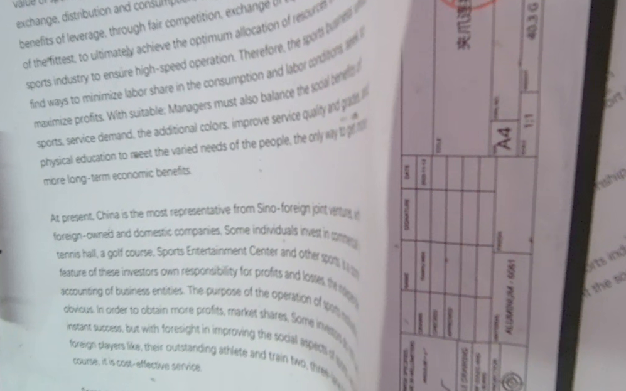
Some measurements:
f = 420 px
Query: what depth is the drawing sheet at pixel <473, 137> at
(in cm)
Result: Somewhere near 12.0 cm.
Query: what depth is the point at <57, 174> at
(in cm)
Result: Somewhere near 16.2 cm.
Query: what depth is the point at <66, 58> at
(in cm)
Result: Somewhere near 15.4 cm.
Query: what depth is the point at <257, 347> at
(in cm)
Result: Somewhere near 14.8 cm.
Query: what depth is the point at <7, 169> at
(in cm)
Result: Somewhere near 16.9 cm.
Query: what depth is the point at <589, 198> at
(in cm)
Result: Somewhere near 11.3 cm.
